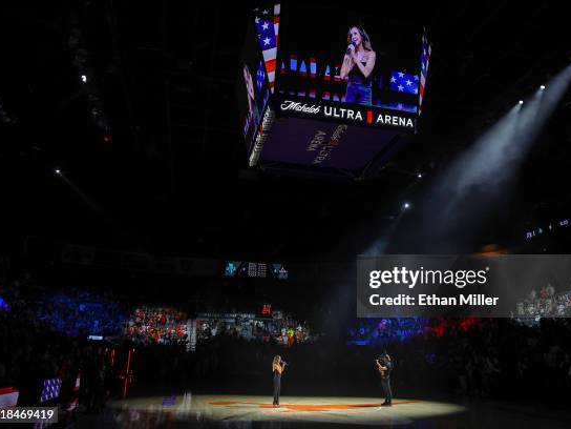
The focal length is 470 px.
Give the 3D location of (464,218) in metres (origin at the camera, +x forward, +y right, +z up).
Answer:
(18.36, 7.10, -0.14)

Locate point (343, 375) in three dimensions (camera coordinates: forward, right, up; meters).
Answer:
(23.71, 2.96, -8.19)

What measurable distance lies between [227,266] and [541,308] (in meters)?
15.9

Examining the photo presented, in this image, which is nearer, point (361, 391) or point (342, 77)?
point (342, 77)

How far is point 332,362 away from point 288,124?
65.1 feet

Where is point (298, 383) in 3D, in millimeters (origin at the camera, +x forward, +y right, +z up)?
(20711, 583, -7459)

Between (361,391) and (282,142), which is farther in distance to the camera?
(361,391)

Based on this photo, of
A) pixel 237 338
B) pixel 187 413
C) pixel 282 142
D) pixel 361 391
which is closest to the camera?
pixel 282 142

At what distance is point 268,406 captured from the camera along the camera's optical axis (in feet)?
41.2

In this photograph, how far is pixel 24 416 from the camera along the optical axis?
23.3 feet

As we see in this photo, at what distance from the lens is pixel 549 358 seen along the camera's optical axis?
13499mm

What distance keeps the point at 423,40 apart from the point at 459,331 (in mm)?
16641

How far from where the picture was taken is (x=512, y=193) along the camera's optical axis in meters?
15.6

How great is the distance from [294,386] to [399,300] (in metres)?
6.54

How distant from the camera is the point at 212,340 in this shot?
24136mm

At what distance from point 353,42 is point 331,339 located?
74.3 ft

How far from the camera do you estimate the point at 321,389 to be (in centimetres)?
1794

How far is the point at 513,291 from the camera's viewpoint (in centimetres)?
1792

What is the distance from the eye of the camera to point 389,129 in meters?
6.00

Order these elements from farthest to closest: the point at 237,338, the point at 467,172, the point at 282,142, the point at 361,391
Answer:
the point at 237,338, the point at 361,391, the point at 467,172, the point at 282,142

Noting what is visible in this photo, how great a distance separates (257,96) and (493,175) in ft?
36.7

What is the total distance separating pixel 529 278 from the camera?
17471mm

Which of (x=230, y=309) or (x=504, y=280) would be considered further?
(x=230, y=309)
